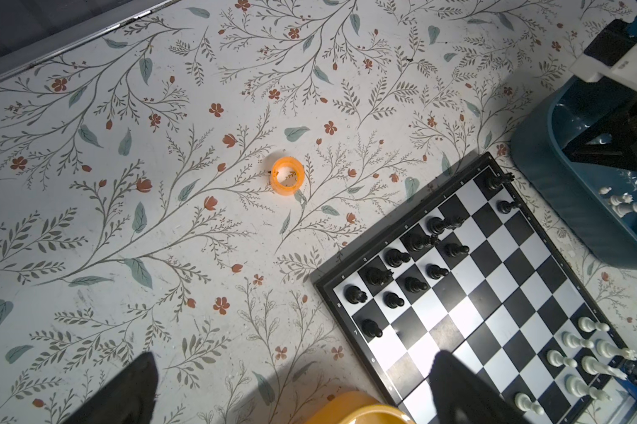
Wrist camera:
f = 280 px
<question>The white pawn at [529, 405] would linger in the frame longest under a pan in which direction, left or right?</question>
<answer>Right.</answer>
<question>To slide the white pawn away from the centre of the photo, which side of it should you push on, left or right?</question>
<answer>Left.</answer>
